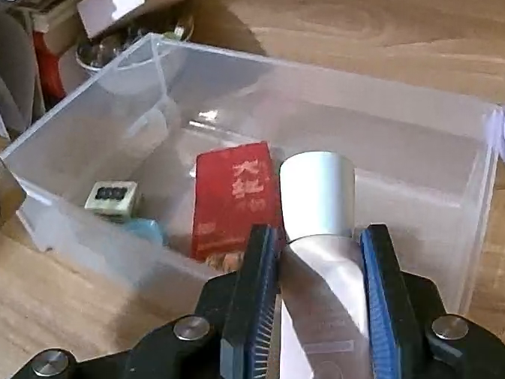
Query: If the white cap at 315,181 were pushed toward the left edge of the photo, would it get horizontally farther from the red packet at 236,181?
Result: No
Query: Cutting a strip off one side of this photo to lose the white cap at 315,181 but keep the red packet at 236,181, which side should I cut, right or left?
Result: Right
